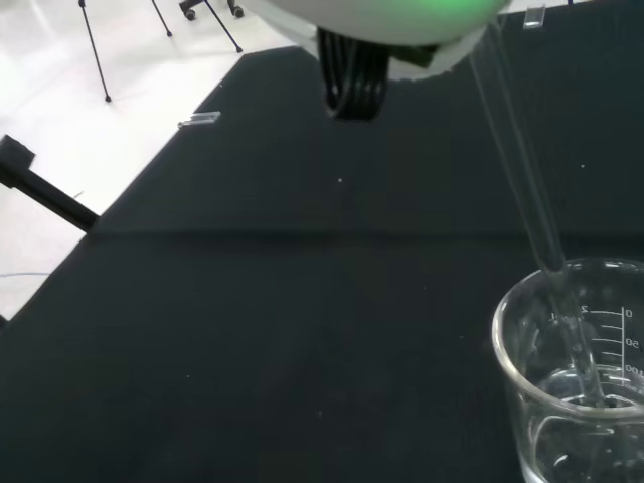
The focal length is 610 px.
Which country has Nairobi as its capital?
Kenya
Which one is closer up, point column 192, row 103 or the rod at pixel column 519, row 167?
rod at pixel column 519, row 167
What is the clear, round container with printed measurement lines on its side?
A glass beaker
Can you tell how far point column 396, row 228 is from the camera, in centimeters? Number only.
42.8
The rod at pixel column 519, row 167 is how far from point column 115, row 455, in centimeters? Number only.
32.1
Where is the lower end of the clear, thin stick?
Its lower end is inside the clear glass beaker.
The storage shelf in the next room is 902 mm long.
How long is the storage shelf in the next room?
902 mm
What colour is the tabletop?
Black
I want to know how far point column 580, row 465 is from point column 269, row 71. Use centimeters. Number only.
56.0
